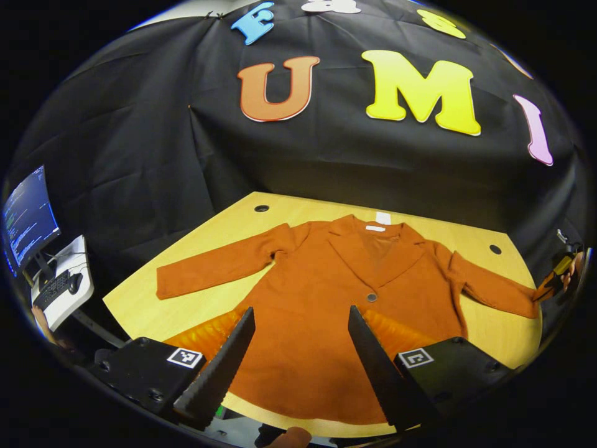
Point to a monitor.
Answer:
(28,214)

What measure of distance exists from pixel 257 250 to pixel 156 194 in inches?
24.94

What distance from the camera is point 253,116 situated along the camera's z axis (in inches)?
24.36

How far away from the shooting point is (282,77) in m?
0.497

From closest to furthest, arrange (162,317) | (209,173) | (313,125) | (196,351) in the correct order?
(196,351) < (162,317) < (313,125) < (209,173)

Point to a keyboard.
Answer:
[56,286]

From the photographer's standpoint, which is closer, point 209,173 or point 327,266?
point 327,266

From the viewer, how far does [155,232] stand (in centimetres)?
76.7

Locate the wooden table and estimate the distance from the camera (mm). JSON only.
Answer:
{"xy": [170, 314], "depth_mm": 292}

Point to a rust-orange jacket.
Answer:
(339,292)

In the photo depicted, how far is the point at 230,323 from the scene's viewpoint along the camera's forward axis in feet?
0.346

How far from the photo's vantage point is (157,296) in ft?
1.075

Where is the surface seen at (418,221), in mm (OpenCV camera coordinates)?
(389, -9, 565)

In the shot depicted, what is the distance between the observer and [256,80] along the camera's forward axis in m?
0.530

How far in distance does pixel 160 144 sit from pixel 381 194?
3.034 ft

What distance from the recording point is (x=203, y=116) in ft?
2.284

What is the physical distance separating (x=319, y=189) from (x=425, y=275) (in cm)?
48.2

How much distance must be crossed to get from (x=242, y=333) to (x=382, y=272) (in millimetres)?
347

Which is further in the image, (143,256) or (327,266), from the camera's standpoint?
(143,256)

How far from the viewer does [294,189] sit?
0.748 metres

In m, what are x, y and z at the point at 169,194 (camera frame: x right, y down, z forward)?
(-0.586, -0.153, 0.759)
